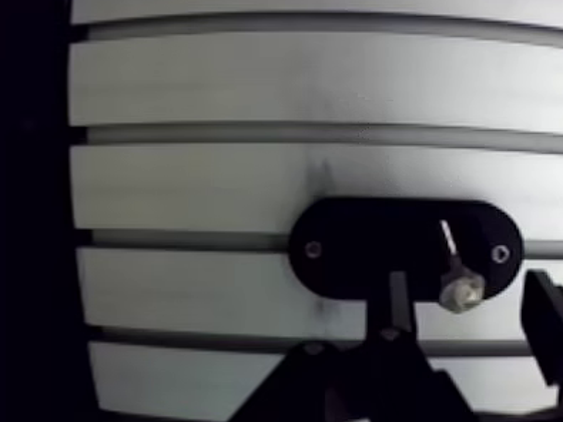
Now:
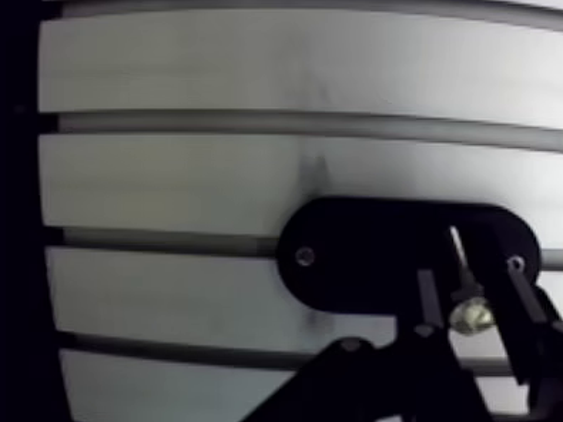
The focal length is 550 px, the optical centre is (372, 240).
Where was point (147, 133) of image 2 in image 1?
[170, 143]
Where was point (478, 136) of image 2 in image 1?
[466, 140]
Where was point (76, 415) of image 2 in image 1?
[103, 403]
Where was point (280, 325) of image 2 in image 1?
[292, 314]
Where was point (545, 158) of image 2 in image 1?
[527, 159]
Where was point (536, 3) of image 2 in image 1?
[516, 19]
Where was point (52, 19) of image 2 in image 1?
[79, 41]
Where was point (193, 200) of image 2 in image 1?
[212, 202]
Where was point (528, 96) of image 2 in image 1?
[510, 103]
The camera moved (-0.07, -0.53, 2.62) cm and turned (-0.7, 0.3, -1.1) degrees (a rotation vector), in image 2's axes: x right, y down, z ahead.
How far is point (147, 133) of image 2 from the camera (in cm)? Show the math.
Same point in image 1: (170, 143)
Lens distortion: too large to triangulate
Depth ≈ 20.5 cm
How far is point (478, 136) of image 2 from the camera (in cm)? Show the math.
Same point in image 1: (466, 140)
Lens distortion: small
With the camera's turn undone = (466, 140) rotated by (0.7, -0.3, 1.1) degrees = (465, 135)
Parallax in x = 465 − 478 = -13 px
Pixels from centre = 465 − 372 = 93 px
Depth = (focal length × move right − pixels from centre × move ahead) ÷ parallax = (550 × (-0.07) − 93 × 2.62) ÷ (-13) = (-38.5 − 243.66) ÷ (-13) = -282.16 ÷ (-13) = 21.7 cm
